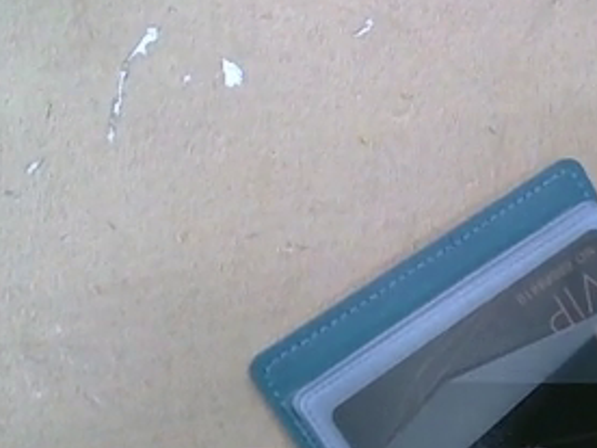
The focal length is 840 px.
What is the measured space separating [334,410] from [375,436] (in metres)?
0.01

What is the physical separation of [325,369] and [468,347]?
0.04 m

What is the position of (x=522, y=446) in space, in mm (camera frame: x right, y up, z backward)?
(59, -59, -212)

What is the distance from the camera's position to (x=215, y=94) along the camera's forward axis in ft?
0.74

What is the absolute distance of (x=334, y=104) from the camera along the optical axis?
0.743 feet

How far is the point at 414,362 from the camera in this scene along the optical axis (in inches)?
8.43

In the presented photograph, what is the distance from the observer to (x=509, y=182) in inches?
8.94

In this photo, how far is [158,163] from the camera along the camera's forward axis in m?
0.22

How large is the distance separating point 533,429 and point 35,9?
163 millimetres

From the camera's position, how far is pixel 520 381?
0.21 meters

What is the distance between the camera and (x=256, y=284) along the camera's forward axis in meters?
0.22

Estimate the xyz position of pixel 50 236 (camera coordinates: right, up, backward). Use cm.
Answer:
(-5.9, -0.4, -21.8)

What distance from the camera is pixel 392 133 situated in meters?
0.23

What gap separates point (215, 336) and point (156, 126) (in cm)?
5.4

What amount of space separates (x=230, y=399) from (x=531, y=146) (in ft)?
0.35

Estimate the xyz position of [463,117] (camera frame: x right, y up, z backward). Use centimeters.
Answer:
(4.5, 2.9, -22.8)

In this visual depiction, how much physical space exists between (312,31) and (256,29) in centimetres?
1.4

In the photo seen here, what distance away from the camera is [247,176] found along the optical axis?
22.3 cm
